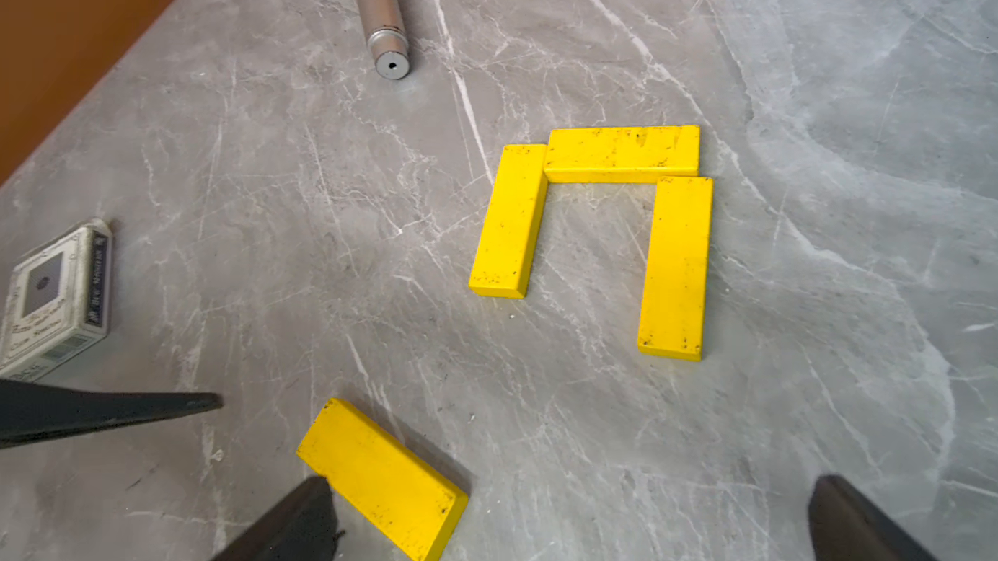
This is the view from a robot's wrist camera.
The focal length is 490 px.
Input: How far is the bright yellow rectangular block at x=502, y=264 displaced sideways from the gripper fingers (cm)? Leave out the unit. Positive means right.
Output: -4.0
Input: What distance separates the bright yellow rectangular block at x=502, y=264 from the camera (cm)? Leave out the unit.
Output: 26.8
